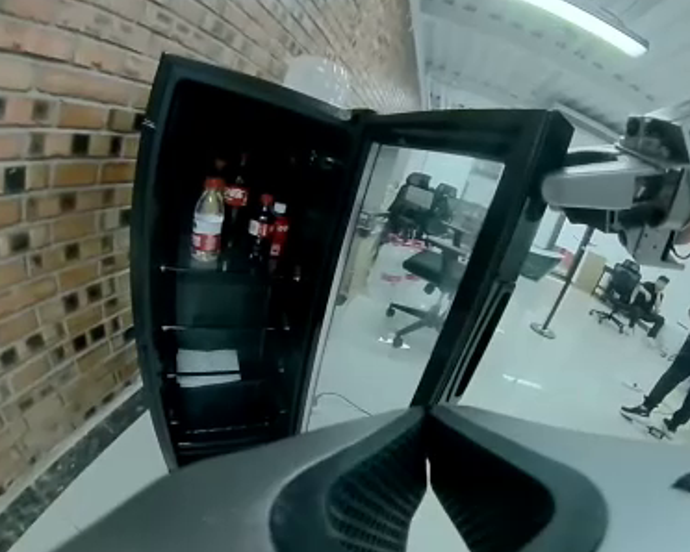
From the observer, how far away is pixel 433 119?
0.916 feet

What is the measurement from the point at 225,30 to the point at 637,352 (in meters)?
4.739

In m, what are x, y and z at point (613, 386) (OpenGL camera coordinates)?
(2.201, -1.026, -1.618)

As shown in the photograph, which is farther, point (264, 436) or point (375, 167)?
point (264, 436)

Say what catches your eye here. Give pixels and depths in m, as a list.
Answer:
- fridge (221, 278): 0.726 m

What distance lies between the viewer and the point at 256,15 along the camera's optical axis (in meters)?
0.721

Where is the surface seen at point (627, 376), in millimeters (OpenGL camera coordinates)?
(2658, -1085, -1776)

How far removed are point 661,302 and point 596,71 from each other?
3792 mm

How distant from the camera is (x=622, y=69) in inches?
58.52

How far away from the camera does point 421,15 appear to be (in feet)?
7.073

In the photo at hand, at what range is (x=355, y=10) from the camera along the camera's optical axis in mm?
1176

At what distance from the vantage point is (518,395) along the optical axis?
1.467 m

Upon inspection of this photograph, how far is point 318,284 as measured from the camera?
1.925 feet

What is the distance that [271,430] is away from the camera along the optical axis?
93.2cm

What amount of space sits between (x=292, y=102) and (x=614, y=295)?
5.440m

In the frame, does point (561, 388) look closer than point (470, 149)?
No

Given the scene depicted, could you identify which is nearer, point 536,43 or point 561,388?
point 561,388

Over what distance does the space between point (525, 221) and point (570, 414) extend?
1942mm
